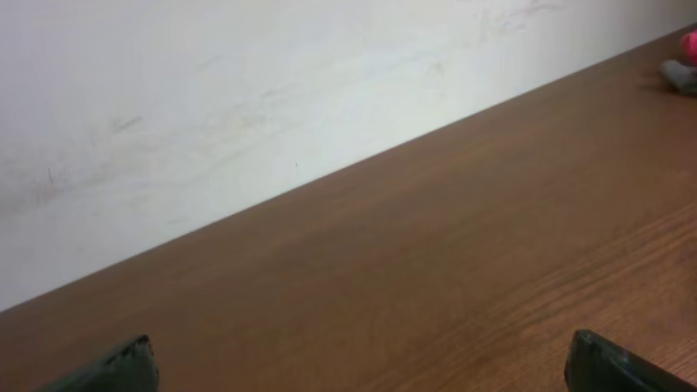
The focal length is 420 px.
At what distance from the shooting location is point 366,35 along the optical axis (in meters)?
0.611

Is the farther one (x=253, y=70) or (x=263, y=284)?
(x=253, y=70)

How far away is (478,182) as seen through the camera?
0.511m

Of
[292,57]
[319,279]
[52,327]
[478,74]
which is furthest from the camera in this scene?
[478,74]

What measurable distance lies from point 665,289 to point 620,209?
113 mm

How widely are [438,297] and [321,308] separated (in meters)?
0.108

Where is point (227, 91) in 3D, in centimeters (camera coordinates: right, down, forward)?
(-16.1, -13.8, 57.1)

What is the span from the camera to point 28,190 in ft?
1.731

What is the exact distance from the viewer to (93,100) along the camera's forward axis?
52.1cm

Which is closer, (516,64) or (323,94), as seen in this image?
(323,94)

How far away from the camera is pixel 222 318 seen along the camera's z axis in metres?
0.417

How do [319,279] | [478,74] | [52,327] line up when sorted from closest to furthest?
[319,279] < [52,327] < [478,74]

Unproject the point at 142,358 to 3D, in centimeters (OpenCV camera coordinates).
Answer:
(-4.4, 3.5, 9.1)

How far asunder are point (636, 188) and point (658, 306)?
0.553ft

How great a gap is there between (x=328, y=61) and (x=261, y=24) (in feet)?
0.339

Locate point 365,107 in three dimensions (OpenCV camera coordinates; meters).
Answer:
(0.026, -0.134, 0.645)

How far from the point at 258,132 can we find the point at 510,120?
383mm

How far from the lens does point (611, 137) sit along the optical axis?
51.7 centimetres

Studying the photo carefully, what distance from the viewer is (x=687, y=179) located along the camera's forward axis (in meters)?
0.402

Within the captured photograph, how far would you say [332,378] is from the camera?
0.314 m

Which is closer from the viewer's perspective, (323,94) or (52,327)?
(52,327)

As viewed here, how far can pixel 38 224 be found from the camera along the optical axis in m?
0.543

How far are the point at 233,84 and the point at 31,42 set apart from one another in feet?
0.720
